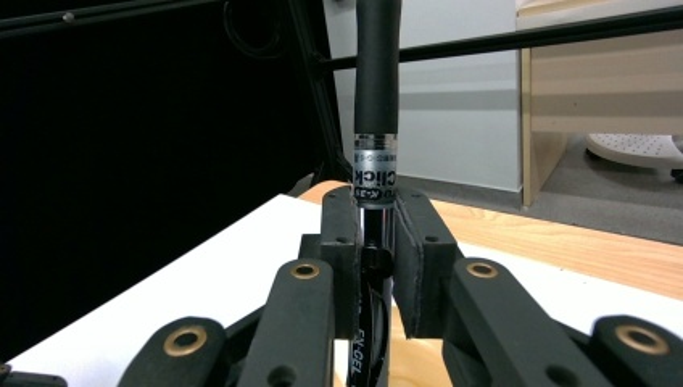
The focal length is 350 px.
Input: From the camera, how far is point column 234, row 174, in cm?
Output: Point column 234, row 174 sits about 139.8 centimeters away.
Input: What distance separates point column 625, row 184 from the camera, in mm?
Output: Estimated at 1468 millimeters.
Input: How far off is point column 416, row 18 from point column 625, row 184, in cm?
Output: Best guess: 112.1 centimeters.
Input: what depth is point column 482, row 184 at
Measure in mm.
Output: The depth is 1523 millimeters.
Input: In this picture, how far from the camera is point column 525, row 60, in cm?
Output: 119.4 centimeters.
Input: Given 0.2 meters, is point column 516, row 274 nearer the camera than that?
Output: no
